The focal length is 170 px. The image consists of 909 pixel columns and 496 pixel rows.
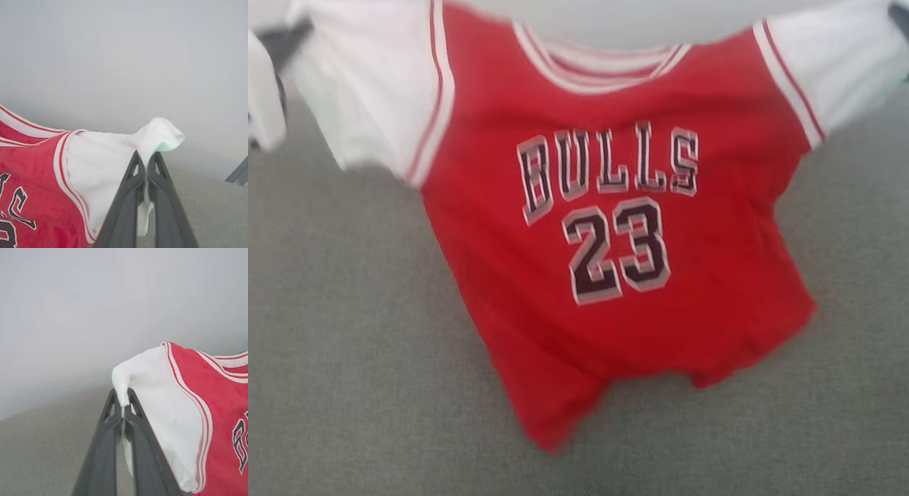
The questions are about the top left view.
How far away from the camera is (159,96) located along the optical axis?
43.9 cm

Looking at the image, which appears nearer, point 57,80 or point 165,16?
point 165,16

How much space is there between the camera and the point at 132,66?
409 millimetres

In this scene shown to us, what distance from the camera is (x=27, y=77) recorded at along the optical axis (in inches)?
21.85

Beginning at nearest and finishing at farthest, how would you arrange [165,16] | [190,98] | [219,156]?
[165,16] → [190,98] → [219,156]

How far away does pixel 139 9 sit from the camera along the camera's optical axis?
326 millimetres

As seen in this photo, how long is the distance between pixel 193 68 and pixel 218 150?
27.6cm

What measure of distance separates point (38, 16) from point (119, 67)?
21.6cm

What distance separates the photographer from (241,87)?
1.155 feet

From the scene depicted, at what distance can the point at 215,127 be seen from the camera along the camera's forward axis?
0.445 meters

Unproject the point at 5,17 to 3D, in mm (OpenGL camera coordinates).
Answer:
(-290, 261, -440)

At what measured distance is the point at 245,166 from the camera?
0.560 metres

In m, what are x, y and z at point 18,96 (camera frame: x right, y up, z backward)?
(-0.365, 0.096, -0.637)

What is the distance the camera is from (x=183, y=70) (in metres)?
0.373

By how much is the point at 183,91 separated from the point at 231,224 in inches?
11.88

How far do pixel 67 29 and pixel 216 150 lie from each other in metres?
0.520

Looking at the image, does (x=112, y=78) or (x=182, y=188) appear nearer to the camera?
(x=182, y=188)

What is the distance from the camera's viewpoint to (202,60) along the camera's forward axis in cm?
34.5

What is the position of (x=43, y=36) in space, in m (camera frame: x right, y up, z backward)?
(-0.195, 0.215, -0.438)

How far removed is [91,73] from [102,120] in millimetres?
164

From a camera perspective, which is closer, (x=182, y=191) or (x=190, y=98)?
(x=182, y=191)

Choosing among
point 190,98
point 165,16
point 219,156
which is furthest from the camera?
point 219,156

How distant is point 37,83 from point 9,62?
9.2 centimetres
